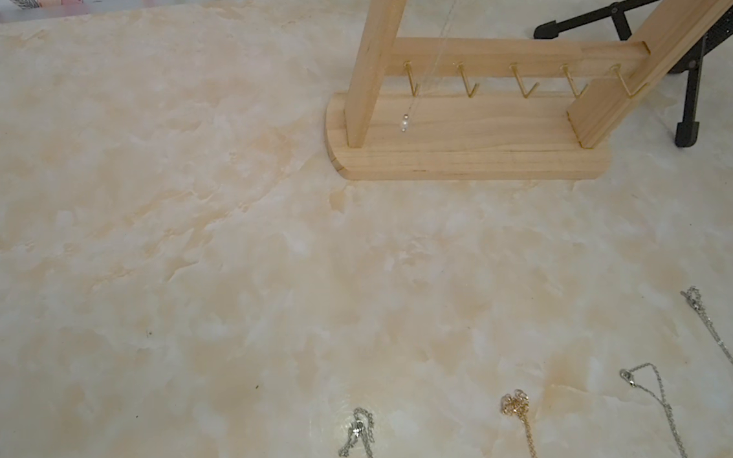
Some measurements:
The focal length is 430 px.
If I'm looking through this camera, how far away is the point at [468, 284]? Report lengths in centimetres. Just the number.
35.3
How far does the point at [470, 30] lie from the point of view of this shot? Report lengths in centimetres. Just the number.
50.3
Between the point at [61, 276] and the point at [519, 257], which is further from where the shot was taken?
point at [519, 257]
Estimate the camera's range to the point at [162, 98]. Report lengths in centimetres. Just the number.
37.8
